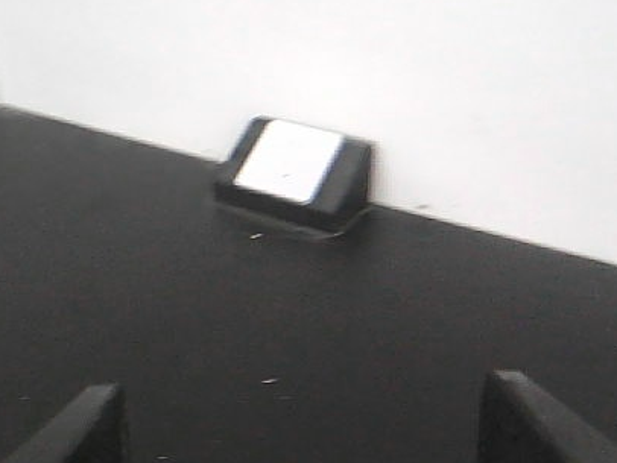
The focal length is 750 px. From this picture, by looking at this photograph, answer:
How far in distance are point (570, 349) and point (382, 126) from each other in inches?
11.61

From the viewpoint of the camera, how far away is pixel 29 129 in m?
0.961

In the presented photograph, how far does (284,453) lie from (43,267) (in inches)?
12.39

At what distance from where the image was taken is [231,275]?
67.9 cm

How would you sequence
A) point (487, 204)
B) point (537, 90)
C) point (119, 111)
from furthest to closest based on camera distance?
point (119, 111) → point (487, 204) → point (537, 90)

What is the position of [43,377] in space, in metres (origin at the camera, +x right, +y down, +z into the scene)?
(-0.196, 0.108, 0.555)

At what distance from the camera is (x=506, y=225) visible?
0.752m

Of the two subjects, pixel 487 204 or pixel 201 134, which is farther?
pixel 201 134

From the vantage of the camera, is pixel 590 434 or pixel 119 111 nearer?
pixel 590 434

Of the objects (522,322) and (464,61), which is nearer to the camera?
(522,322)

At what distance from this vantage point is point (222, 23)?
31.73 inches

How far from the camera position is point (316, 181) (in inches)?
29.77

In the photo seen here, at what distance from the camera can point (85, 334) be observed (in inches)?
23.57

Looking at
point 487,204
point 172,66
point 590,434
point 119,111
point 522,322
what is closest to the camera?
point 590,434

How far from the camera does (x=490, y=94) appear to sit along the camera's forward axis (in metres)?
0.700

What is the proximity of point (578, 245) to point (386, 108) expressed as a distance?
0.228 m

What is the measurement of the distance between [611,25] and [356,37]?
231mm

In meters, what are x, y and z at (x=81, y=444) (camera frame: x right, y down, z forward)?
(-0.030, 0.028, 0.097)

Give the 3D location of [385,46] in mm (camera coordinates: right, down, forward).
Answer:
(74, -178, 728)

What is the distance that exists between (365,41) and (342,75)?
44mm

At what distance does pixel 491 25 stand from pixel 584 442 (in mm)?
623

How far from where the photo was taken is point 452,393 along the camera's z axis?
1.807ft

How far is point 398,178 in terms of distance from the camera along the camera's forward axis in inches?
31.06
